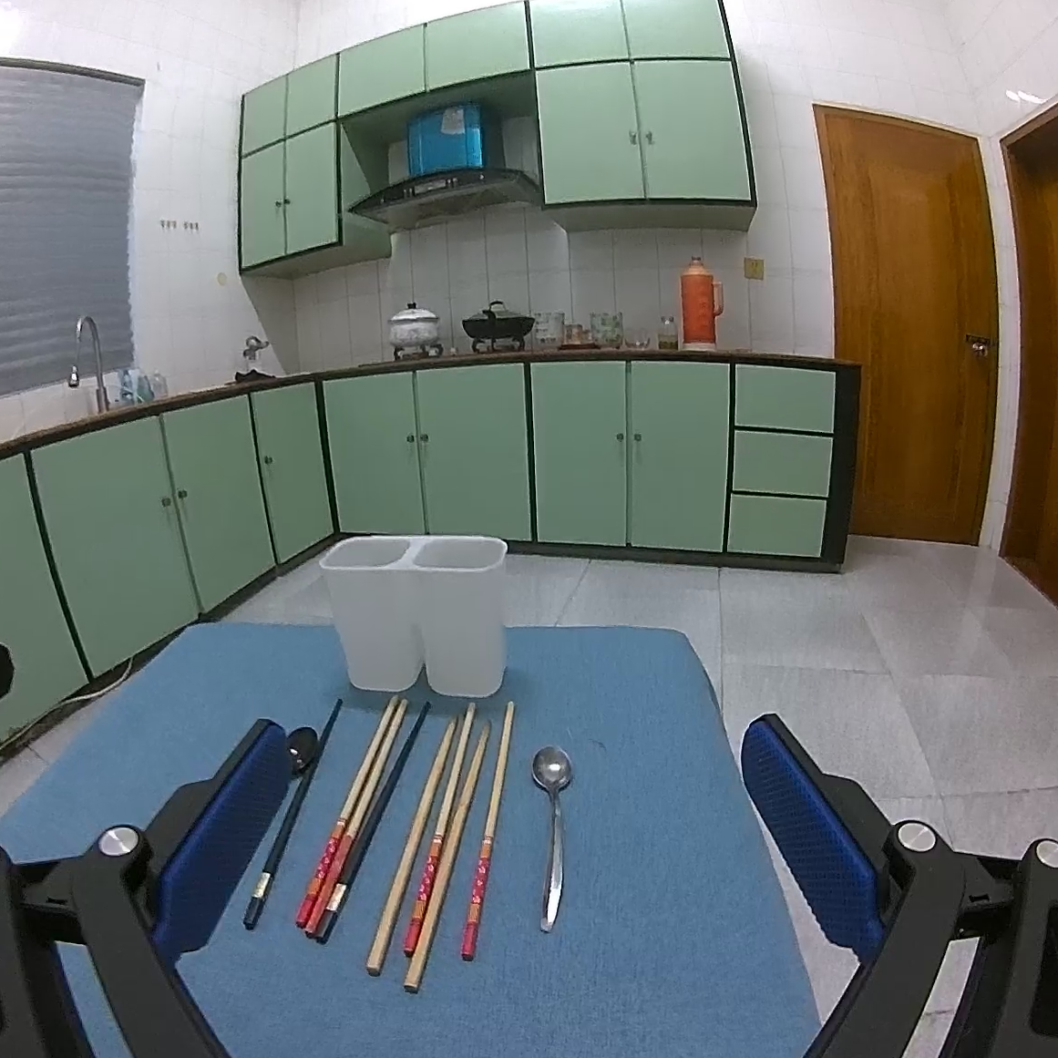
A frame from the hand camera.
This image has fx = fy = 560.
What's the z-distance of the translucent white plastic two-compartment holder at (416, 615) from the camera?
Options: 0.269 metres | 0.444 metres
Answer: 0.444 metres
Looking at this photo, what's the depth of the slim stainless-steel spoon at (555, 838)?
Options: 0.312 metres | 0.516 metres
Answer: 0.312 metres
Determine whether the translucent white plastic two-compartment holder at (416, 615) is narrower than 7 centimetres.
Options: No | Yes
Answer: No
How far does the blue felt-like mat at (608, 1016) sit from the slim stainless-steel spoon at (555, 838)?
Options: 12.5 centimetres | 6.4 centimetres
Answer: 12.5 centimetres
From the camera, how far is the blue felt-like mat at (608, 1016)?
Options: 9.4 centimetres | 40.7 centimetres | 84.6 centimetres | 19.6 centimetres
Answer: 19.6 centimetres
